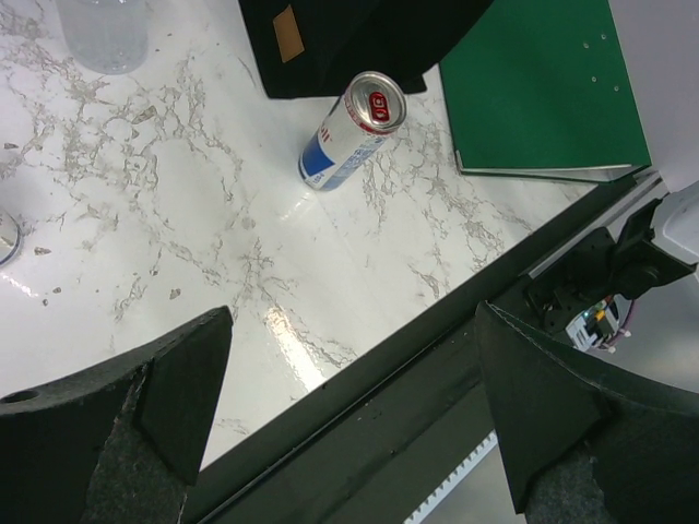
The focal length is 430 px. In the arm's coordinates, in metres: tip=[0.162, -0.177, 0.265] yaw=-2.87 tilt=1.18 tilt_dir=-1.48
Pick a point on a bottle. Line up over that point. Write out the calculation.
Bottle: pixel (105, 32)
Spot straight below the gripper: (236, 355)
Gap right in the image ~ -0.129 m
Gap up in the image ~ 0.248 m
Image right, in the arm's axes = (cos(yaw), sin(yaw)) = (cos(-2.87), sin(-2.87)) = (-0.963, -0.268)
Image up, in the arm's axes = (-sin(yaw), cos(yaw)) = (0.268, -0.963)
Move = gap right * image right + gap up * image up = -0.129 * (-0.963, -0.268) + 0.248 * (0.268, -0.963) = (0.191, -0.204) m
New position = tip + move = (0.162, -0.177) + (0.191, -0.204) = (0.353, -0.381) m
Length of the move = sqrt(0.191**2 + (-0.204)**2) = 0.279 m
Already lined up (within 0.02 m)? 0.279 >= 0.02, so no
